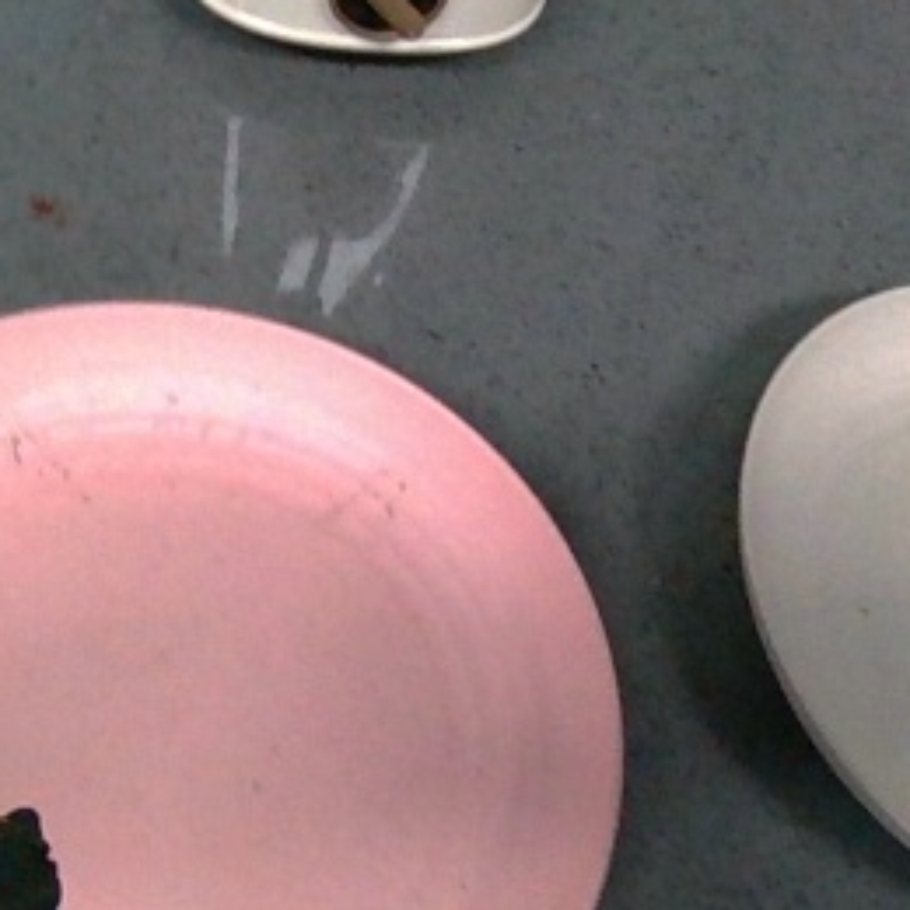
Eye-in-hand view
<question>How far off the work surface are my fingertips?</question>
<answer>approximately 234 millimetres</answer>
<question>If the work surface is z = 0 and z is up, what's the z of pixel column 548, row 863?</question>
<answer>approximately 18 millimetres</answer>
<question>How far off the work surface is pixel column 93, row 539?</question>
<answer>approximately 0 millimetres</answer>
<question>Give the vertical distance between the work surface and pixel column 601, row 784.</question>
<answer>approximately 24 millimetres</answer>
